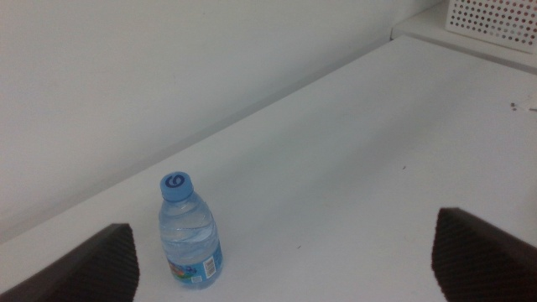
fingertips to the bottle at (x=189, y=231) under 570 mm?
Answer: yes
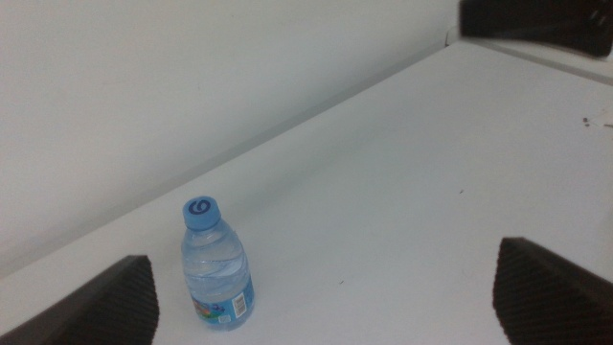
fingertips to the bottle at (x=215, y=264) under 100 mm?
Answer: no
